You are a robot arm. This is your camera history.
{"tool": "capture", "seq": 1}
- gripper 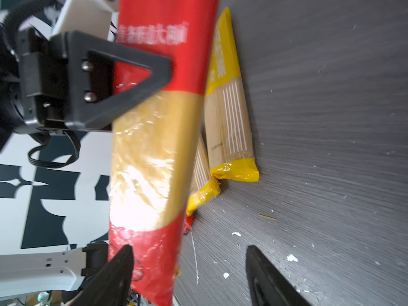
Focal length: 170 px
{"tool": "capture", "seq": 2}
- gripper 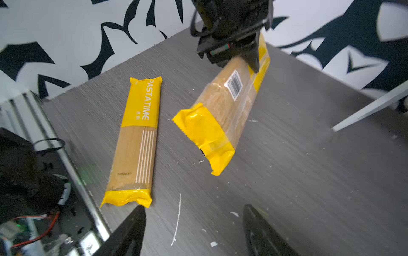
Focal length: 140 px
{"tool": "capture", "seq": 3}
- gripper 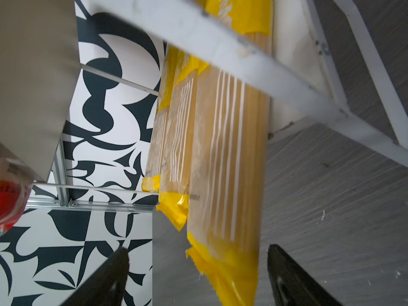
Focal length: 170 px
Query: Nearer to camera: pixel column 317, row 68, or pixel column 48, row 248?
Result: Pixel column 317, row 68
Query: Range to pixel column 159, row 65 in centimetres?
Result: 40.4cm
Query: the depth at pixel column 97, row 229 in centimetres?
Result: 79.5cm
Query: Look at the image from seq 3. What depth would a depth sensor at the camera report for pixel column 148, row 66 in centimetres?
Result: 40.3cm
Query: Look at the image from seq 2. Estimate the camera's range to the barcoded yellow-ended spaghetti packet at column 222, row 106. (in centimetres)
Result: 16.5cm
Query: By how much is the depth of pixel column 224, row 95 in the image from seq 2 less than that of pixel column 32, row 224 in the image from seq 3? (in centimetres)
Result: 52.1cm
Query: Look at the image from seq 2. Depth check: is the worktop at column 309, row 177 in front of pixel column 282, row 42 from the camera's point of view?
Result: Yes
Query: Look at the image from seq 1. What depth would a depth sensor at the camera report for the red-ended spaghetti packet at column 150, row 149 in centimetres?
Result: 13.3cm
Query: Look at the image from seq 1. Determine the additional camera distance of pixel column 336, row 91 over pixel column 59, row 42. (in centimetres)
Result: 7.7cm
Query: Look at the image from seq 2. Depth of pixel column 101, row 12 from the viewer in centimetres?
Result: 42.0cm
